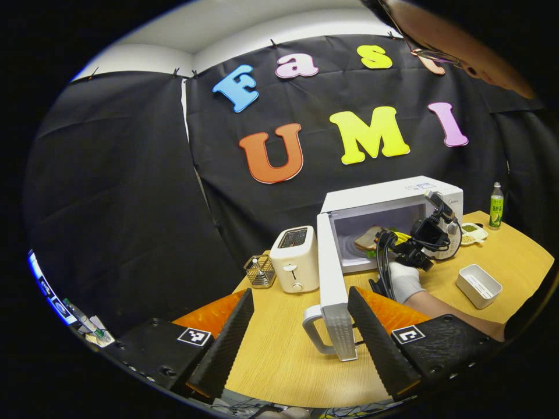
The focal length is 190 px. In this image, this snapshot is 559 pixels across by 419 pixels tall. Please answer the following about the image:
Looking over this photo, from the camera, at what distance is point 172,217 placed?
2.391 feet

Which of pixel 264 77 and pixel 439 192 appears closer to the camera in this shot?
pixel 439 192

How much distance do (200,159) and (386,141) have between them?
0.89m

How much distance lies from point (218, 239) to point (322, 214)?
0.63m

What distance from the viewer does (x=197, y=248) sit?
80.2cm

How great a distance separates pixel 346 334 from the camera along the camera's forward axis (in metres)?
0.15

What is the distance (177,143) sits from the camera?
0.76 m

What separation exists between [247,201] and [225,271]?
0.43m

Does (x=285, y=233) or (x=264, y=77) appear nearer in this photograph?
(x=285, y=233)

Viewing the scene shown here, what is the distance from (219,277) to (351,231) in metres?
0.69

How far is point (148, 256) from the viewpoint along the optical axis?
2.022 feet

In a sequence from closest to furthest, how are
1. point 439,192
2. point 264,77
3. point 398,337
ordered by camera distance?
point 398,337, point 439,192, point 264,77

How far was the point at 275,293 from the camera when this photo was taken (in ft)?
1.69

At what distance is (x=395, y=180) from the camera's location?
2.355 ft

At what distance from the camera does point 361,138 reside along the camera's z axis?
2.334ft

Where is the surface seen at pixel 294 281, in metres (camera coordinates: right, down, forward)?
(0.037, 0.219, 0.463)

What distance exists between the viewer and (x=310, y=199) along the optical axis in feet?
2.68

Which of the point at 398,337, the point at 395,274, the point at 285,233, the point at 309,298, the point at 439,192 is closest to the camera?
the point at 398,337

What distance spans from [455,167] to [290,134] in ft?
2.78

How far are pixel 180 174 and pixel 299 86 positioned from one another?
2.407 feet

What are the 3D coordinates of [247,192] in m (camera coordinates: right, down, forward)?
(-0.149, -0.090, 0.856)

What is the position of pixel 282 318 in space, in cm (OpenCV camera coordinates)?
(-0.3, 31.1, 39.8)

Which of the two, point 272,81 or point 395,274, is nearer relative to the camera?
point 395,274
